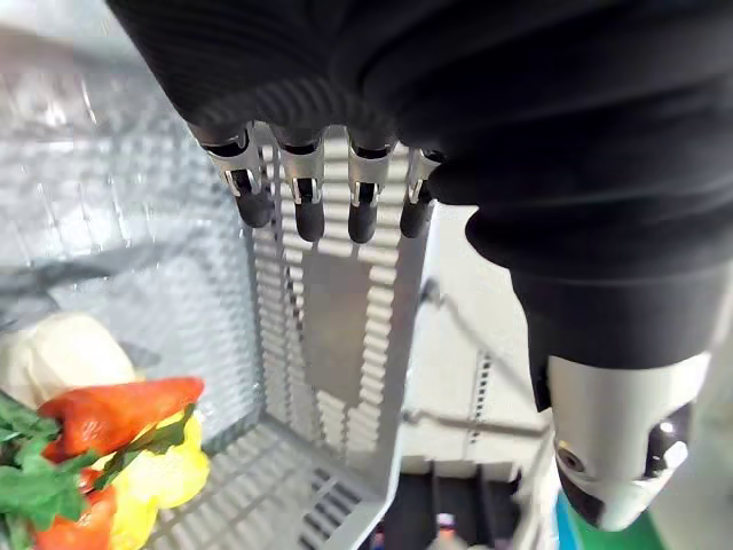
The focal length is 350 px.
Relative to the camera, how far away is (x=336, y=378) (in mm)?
316

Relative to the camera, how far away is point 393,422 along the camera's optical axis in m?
0.286

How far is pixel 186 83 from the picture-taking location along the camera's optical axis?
75 millimetres

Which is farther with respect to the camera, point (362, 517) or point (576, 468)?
point (362, 517)

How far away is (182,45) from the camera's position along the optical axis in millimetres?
64

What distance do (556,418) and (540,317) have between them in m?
0.058

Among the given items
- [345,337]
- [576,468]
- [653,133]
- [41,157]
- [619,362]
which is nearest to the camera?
[653,133]

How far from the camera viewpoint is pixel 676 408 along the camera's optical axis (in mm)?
114

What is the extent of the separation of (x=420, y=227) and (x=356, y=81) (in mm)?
118

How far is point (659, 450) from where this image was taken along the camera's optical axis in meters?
0.124

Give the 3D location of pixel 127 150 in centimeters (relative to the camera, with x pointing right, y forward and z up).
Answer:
(-17.1, 23.7, 9.2)

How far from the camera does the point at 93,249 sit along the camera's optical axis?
0.779 ft

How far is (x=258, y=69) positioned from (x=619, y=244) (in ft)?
0.277

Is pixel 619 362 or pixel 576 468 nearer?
pixel 619 362

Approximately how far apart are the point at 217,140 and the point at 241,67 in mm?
40

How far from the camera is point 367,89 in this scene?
0.211 ft

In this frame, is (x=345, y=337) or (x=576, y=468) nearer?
(x=576, y=468)

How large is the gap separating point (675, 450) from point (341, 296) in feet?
0.722

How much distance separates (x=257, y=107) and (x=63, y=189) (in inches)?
8.41

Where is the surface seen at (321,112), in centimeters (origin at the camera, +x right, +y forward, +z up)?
(-1.3, 8.0, 4.0)

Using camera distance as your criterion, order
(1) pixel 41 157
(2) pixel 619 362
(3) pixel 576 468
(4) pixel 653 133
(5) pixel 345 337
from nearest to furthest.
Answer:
(4) pixel 653 133
(2) pixel 619 362
(3) pixel 576 468
(1) pixel 41 157
(5) pixel 345 337

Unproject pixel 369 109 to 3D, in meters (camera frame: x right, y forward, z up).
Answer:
(-0.002, 0.072, 0.036)

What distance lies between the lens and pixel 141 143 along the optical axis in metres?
0.242
